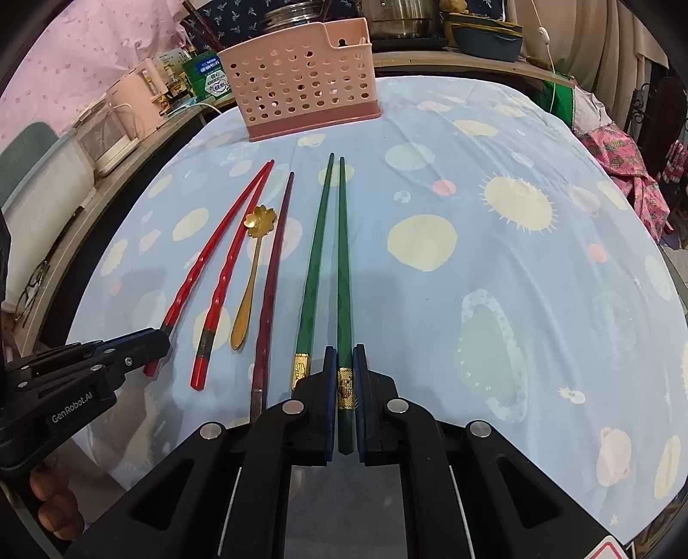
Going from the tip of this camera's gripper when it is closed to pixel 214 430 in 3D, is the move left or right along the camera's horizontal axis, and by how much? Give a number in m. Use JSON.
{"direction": "left", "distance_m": 0.039}

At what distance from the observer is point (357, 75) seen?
24.6cm

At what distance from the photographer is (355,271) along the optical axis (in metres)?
0.163

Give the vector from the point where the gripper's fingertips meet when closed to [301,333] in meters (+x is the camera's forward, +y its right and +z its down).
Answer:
(0.016, -0.026, -0.012)

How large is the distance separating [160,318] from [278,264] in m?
0.110

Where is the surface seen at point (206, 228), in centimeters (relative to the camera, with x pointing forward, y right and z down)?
(22.3, -13.2, -5.8)

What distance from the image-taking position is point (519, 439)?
0.092 metres

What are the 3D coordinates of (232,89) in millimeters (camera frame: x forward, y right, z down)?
(248, -146, -258)

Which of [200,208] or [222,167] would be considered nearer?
[200,208]

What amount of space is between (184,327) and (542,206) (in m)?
0.288

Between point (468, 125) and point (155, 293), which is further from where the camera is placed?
point (468, 125)

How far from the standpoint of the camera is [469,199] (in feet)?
0.582

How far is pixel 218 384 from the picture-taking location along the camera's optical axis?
5.41 inches

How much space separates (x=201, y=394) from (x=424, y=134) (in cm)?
30.4

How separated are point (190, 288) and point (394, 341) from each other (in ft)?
0.513

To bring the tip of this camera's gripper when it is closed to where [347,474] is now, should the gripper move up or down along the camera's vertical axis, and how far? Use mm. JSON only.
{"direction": "down", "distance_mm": 49}

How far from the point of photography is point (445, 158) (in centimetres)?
20.9

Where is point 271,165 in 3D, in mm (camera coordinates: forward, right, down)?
(256, -80, -132)

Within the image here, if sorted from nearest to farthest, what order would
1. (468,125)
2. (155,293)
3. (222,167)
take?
(155,293) < (468,125) < (222,167)

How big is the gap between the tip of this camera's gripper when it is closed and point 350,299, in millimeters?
38

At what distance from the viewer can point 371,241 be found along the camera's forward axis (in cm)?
17.3

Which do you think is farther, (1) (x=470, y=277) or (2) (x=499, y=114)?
(2) (x=499, y=114)

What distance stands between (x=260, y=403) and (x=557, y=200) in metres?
0.264

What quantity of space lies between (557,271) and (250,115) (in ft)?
1.228

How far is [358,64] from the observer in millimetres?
233

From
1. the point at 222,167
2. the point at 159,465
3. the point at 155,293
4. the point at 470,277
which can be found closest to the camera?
the point at 159,465

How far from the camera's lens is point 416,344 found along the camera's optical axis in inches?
5.16
